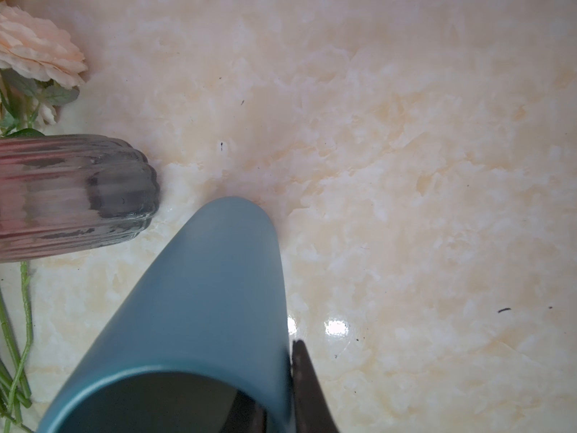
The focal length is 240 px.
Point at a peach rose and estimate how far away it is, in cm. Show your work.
Pixel: (22, 42)
Edges: (22, 75), (44, 19)
Apparent size = √((44 − 22)² + (75 − 19)²) = 60 px
Actual size ≈ 5.0 cm
Depth = focal length × actual size / apparent size = 240 × 5.0 / 60 = 20.0 cm
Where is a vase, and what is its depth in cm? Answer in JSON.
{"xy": [56, 194], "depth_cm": 16.0}
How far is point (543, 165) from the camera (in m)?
0.255
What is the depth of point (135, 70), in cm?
25.6
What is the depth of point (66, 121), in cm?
26.6
